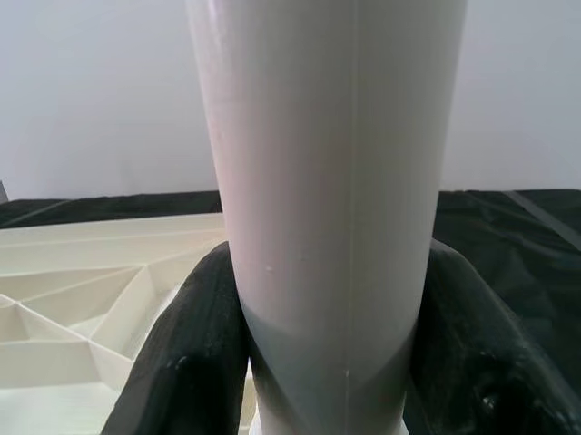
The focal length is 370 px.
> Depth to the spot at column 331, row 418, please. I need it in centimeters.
That's 6.7 centimeters.
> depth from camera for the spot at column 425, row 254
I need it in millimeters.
Somewhere near 61 millimeters.
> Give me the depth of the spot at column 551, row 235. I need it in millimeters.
It's about 399 millimeters away.
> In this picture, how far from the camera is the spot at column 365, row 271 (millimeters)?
The camera is 55 millimeters from the spot at column 365, row 271.
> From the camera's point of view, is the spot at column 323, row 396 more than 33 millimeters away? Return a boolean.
True
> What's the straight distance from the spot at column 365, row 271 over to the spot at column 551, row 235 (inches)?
Estimated: 17.4 inches.
